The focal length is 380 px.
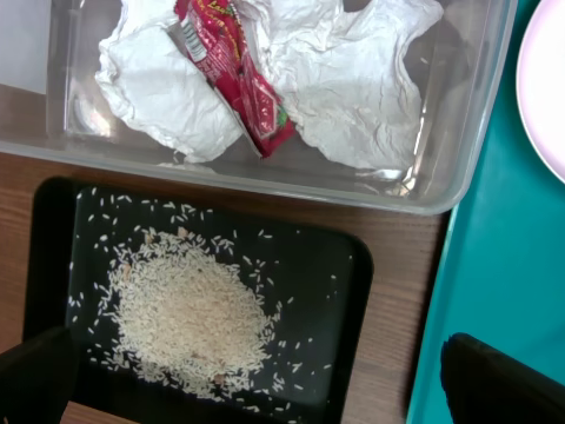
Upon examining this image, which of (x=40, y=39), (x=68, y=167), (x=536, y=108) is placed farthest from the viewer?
(x=68, y=167)

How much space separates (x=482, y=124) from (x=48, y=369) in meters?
0.193

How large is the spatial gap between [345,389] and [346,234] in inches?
4.83

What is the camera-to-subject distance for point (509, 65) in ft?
0.875

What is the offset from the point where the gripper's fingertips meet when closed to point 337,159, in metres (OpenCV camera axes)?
(0.046, -0.072, 0.188)

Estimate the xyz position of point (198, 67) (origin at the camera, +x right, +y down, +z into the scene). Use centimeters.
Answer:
(-6.3, -10.7, 28.0)

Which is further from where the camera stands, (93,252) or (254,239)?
(93,252)

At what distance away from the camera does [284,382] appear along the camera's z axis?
1.046 feet

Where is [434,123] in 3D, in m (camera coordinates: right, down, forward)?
(0.107, -0.063, 0.275)

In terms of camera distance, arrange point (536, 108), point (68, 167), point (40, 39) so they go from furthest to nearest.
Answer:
point (68, 167)
point (40, 39)
point (536, 108)

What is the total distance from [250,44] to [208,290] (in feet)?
0.639

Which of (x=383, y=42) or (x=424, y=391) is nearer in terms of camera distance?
(x=383, y=42)

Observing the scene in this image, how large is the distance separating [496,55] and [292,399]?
28.3 centimetres

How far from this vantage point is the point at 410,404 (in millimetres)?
303

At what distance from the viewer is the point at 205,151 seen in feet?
0.918

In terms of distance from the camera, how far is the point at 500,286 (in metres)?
0.285

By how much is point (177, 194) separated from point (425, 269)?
206 mm

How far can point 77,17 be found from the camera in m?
0.308

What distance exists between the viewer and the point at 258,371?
0.321 m

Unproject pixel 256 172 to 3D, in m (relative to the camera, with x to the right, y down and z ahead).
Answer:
(-0.021, -0.030, 0.292)

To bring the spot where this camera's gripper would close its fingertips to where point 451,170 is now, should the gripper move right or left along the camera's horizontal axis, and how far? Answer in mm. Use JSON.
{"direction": "right", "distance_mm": 91}

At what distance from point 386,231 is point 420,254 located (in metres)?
0.031

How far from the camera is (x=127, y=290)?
332 mm

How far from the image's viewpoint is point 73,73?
0.317 meters

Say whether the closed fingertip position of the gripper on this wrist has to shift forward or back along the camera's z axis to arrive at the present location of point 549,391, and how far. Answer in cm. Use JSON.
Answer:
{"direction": "back", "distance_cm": 2.8}

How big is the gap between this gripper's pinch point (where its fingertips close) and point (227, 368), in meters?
0.253

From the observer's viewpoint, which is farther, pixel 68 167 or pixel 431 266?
pixel 68 167
